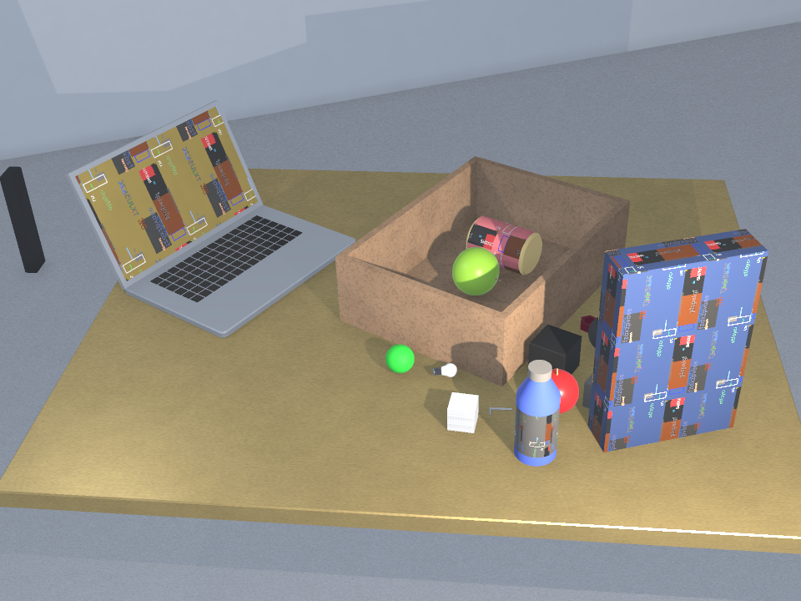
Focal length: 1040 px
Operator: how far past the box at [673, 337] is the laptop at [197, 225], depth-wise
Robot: 0.54m
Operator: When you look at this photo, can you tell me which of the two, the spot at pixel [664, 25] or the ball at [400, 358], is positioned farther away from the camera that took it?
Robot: the spot at pixel [664, 25]
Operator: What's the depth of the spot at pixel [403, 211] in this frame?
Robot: 1.70m
